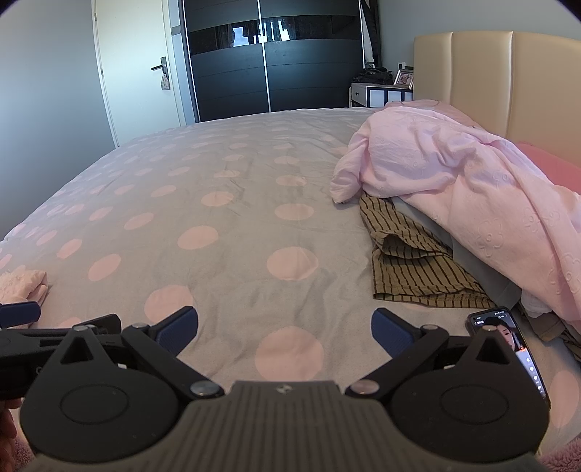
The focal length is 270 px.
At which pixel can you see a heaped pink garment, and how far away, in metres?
(453, 181), 0.354 metres

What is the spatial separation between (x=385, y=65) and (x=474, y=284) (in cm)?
246.0

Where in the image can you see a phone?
[508,344]

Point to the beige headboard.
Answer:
[472,73]

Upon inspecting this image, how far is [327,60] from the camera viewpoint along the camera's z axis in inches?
79.24

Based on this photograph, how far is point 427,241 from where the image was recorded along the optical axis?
354 mm

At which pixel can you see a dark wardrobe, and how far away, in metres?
(268, 65), 2.046 metres

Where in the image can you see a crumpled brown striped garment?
(410,261)

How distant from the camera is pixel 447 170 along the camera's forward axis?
36.2cm

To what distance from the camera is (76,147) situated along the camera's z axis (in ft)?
5.722

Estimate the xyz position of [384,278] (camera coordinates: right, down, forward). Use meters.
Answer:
(0.120, 0.041, 0.327)

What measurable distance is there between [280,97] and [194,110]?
2.695ft

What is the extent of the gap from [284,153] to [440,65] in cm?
113.4

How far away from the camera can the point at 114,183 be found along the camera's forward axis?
773mm

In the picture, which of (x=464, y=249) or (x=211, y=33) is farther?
(x=211, y=33)

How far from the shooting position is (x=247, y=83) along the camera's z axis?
84.58 inches

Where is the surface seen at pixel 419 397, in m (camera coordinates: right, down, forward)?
(0.030, 0.035, 0.050)

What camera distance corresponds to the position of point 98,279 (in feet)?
1.230

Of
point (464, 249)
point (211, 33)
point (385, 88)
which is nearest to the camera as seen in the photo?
point (464, 249)

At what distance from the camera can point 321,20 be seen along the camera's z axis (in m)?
1.778

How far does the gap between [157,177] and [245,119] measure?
80.8 cm

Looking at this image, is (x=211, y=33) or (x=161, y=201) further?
(x=211, y=33)
